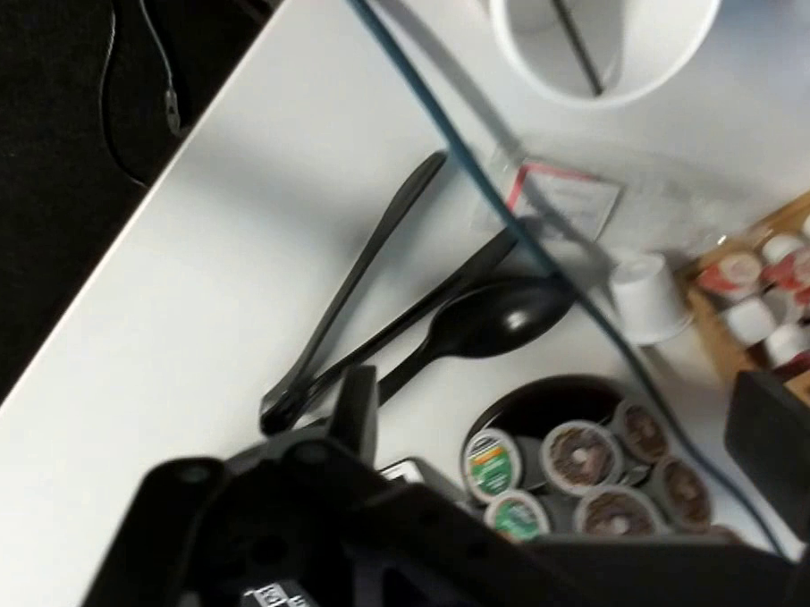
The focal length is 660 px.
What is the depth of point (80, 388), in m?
0.438
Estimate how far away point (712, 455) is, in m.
0.557
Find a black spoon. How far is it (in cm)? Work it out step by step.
Location: (506, 311)
Edge pixels: (456, 298), (479, 358)
Apparent size = sqrt((479 - 456)^2 + (358 - 298)^2) = 64 px
Real size ≈ 4.4 cm
Distance from the camera = focal length * real size / apparent size = 660 * 4.4 / 64 = 45.4 cm
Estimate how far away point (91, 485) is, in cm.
48.3
